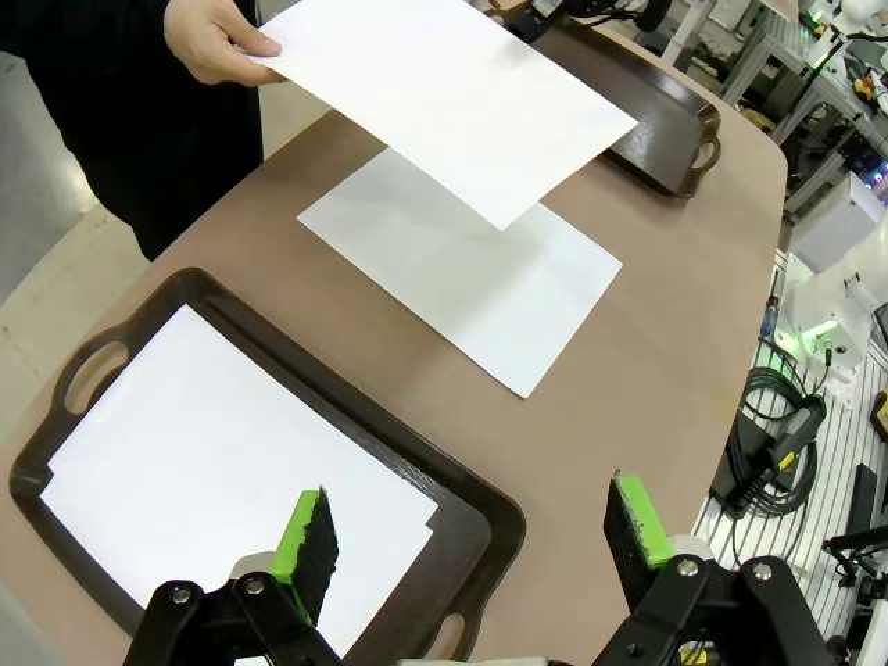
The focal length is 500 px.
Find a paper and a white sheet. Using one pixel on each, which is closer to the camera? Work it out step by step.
Paper: at (507, 294), depth: about 50.4 cm
White sheet: at (181, 479), depth: about 37.6 cm
Comparison: 37.6 < 50.4
Answer: white sheet
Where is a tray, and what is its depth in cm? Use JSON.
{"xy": [476, 523], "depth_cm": 41.1}
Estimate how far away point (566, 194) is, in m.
0.573
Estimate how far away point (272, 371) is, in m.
0.425
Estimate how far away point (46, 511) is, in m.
0.333
